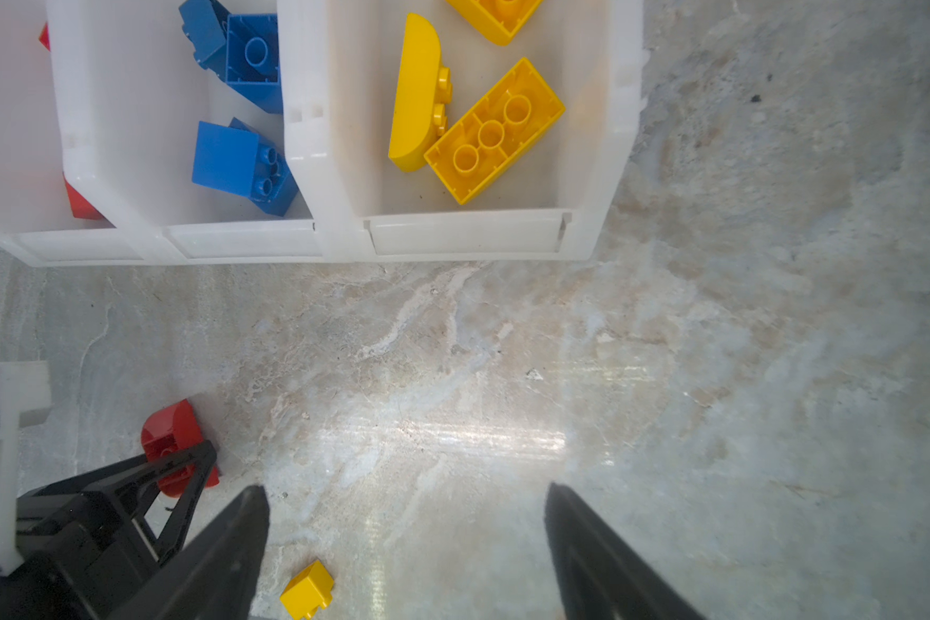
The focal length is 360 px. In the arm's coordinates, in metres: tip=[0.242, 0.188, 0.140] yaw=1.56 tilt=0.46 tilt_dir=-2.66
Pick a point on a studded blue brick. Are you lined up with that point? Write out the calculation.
Studded blue brick: pixel (241, 165)
Going straight down, the gripper lands at: (464, 377)
Error right in the image ≈ -0.119 m
Error up in the image ≈ 0.114 m
Image right, in the arm's axes = (cos(yaw), sin(yaw)) = (cos(1.56), sin(1.56)) = (0.011, 1.000)
Image up, in the arm's axes = (-sin(yaw), cos(yaw)) = (-1.000, 0.011)
Move = error right × image right + error up × image up = -0.119 × (0.011, 1.000) + 0.114 × (-1.000, 0.011) = (-0.115, -0.118) m
Goal = tip + move = (0.242, 0.188) + (-0.115, -0.118) = (0.127, 0.070) m
Length of the move = √((-0.115)² + (-0.118)²) = 0.165 m
Lined up (within 0.02 m)? 0.165 ≥ 0.02, so no
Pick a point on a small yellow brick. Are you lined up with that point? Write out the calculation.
Small yellow brick: pixel (304, 597)
Going straight down, the gripper lands at: (464, 377)
Error right in the image ≈ -0.106 m
Error up in the image ≈ -0.146 m
Image right, in the arm's axes = (cos(yaw), sin(yaw)) = (cos(1.56), sin(1.56)) = (0.011, 1.000)
Image up, in the arm's axes = (-sin(yaw), cos(yaw)) = (-1.000, 0.011)
Move = error right × image right + error up × image up = -0.106 × (0.011, 1.000) + (-0.146) × (-1.000, 0.011) = (0.145, -0.108) m
Goal = tip + move = (0.242, 0.188) + (0.145, -0.108) = (0.387, 0.080) m
Length of the move = √(0.145² + (-0.108)²) = 0.181 m
Lined up (within 0.02 m)? 0.181 ≥ 0.02, so no
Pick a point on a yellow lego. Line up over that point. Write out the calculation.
Yellow lego: pixel (424, 77)
Going straight down, the gripper lands at: (464, 377)
Error right in the image ≈ -0.018 m
Error up in the image ≈ 0.148 m
Image right, in the arm's axes = (cos(yaw), sin(yaw)) = (cos(1.56), sin(1.56)) = (0.011, 1.000)
Image up, in the arm's axes = (-sin(yaw), cos(yaw)) = (-1.000, 0.011)
Move = error right × image right + error up × image up = -0.018 × (0.011, 1.000) + 0.148 × (-1.000, 0.011) = (-0.148, -0.016) m
Goal = tip + move = (0.242, 0.188) + (-0.148, -0.016) = (0.094, 0.172) m
Length of the move = √((-0.148)² + (-0.016)²) = 0.149 m
Lined up before moving (within 0.02 m)? 0.149 ≥ 0.02, so no
